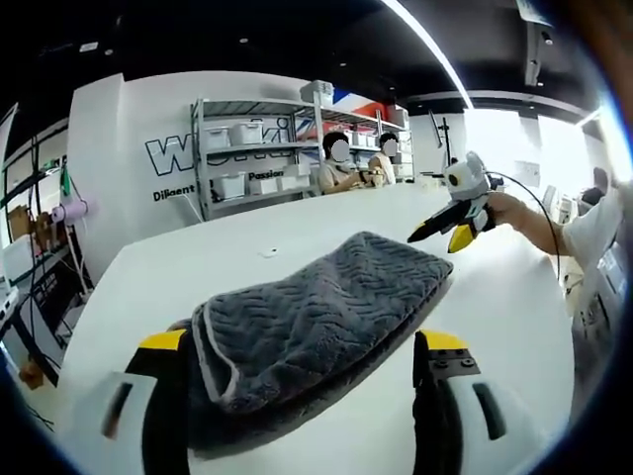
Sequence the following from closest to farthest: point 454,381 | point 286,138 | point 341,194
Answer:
point 454,381 → point 341,194 → point 286,138

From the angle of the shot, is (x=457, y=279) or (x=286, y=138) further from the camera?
(x=286, y=138)

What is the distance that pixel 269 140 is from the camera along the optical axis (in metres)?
3.100

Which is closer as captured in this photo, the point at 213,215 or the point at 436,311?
the point at 436,311

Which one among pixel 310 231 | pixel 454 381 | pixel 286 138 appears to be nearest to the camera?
pixel 454 381

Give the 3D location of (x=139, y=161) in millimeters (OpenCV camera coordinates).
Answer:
(-2152, -971, 1819)

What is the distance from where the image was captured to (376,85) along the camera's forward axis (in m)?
3.674

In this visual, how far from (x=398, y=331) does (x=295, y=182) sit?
8.994ft

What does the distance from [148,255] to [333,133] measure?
1972 millimetres

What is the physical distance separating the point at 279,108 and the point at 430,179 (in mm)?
2355

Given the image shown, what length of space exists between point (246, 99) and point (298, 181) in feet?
4.349

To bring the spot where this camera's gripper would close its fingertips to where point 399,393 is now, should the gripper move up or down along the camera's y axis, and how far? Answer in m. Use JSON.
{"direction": "down", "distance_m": 0.076}

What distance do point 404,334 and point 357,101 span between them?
5.203 meters

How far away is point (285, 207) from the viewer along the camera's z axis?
1037 mm

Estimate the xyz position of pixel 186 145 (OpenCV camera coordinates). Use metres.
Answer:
(-1.669, -1.244, 2.222)

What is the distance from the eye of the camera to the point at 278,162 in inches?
128.52

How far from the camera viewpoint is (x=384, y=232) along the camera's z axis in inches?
20.47

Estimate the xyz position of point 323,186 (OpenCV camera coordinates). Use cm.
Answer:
(11.1, -47.5, 184.4)

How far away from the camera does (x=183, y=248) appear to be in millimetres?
552

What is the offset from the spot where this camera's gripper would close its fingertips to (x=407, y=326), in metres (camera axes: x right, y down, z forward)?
(0.109, 0.046, 0.076)

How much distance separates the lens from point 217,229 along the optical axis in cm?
75.0

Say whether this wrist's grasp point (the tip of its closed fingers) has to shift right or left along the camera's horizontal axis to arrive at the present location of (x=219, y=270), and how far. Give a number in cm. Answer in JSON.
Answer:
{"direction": "left", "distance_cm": 18.3}

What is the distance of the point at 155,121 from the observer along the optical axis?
1816 millimetres

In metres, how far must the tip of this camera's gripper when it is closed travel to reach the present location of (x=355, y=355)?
0.074

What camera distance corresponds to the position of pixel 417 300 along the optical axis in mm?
218

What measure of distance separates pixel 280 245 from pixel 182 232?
564 mm

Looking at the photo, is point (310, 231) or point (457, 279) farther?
point (310, 231)
